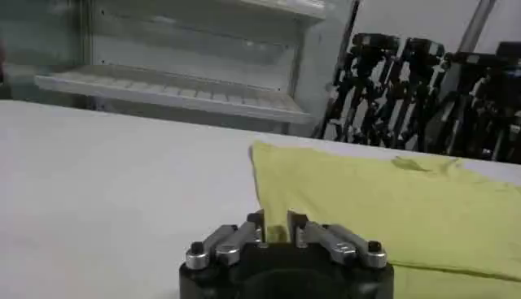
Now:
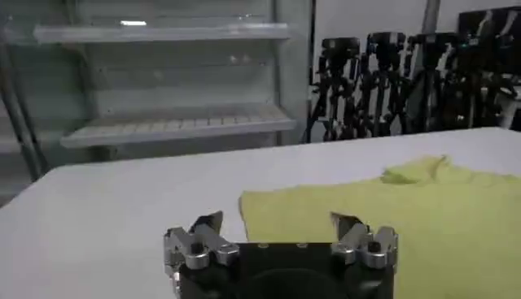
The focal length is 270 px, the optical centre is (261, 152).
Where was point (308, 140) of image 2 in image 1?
[320, 137]
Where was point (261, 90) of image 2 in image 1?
[276, 76]
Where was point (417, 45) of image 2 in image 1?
[453, 63]
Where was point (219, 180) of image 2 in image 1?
[210, 160]
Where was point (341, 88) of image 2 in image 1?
[364, 92]
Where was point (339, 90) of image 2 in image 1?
[362, 93]
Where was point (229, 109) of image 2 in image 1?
[238, 88]
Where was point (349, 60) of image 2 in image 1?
[381, 62]
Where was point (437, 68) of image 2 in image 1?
[471, 93]
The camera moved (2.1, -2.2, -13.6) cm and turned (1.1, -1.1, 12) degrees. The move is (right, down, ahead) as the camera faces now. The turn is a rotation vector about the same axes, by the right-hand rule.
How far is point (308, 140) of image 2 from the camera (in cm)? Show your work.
Match in image 1: (320, 137)
Lens distortion: small
With the camera's turn undone = (320, 137) rotated by (-1.1, 1.1, -12) degrees = (321, 130)
Parallax in x = 321 − 308 = 13 px
Pixels from centre = 321 − 261 = 60 px
Depth = (focal length × move right − pixels from centre × move ahead) ÷ parallax = (270 × 2.1 − 60 × (-13.6)) ÷ 13 = (567 − (-816)) ÷ 13 = 1383 ÷ 13 = 106.4 cm
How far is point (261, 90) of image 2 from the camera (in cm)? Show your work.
Match in image 1: (276, 76)
Lens distortion: small
With the camera's turn undone = (276, 76) rotated by (-1.1, 1.1, -12) degrees = (266, 79)
Parallax in y = 79 − 90 = -11 px
Pixels from centre = 79 − 152 = -73 px
Depth = (focal length × move down − pixels from centre × move ahead) ÷ parallax = (270 × (-2.2) − (-73) × (-13.6)) ÷ (-11) = (-594 − 992.8) ÷ (-11) = -1586.8 ÷ (-11) = 144.3 cm
